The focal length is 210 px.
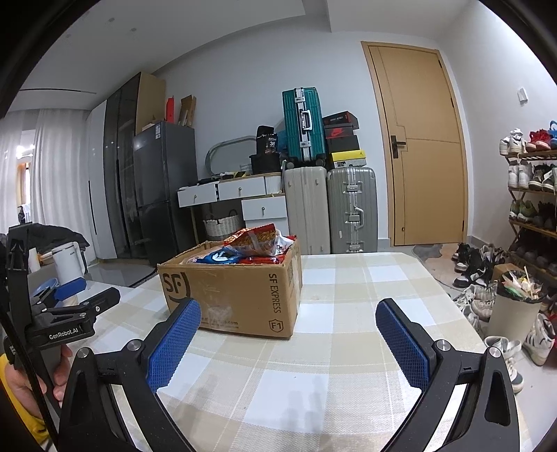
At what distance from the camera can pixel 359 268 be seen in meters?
0.461

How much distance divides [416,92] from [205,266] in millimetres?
2501

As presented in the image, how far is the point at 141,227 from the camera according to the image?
194.4 centimetres

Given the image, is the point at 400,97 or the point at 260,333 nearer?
the point at 260,333

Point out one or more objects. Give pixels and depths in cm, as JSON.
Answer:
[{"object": "box", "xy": [237, 289], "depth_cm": 24.9}]

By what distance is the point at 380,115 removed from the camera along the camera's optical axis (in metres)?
1.681

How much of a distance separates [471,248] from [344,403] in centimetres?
188.6

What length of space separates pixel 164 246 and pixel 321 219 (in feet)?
5.109

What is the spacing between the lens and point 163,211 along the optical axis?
1793mm

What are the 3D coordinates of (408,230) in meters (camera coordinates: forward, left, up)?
(1.913, -1.218, 0.107)

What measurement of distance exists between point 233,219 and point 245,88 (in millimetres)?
1439

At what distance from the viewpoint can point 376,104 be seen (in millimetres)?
1656

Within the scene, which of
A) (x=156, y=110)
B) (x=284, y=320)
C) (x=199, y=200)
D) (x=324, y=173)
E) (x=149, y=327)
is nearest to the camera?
(x=284, y=320)

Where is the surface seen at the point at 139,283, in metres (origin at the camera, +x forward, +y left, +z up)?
(1.619, 1.389, -0.392)

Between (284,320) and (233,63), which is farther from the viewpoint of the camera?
(233,63)

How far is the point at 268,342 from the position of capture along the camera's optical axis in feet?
0.841

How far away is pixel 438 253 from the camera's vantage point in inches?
63.43

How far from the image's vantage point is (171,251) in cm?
188.8
